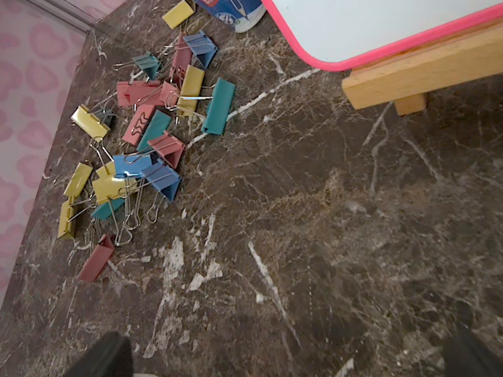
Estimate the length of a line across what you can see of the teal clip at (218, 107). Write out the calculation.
Physical span ≈ 5.2 cm
Endpoints: (211, 133), (226, 80)
Span in pixels = √((226 - 211)² + (133 - 80)²) = 55 px
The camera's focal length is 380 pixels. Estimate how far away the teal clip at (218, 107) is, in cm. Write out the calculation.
Distance from the camera = focal length · physical span / span in pixels = 380 · 5.2 / 55 = 35.9 cm
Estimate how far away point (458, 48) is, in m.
0.178
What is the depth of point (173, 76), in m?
0.464
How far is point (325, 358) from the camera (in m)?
0.237
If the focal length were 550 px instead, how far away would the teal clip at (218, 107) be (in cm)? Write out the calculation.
Distance from the camera = focal length · physical span / span in pixels = 550 · 5.2 / 55 = 52.0 cm
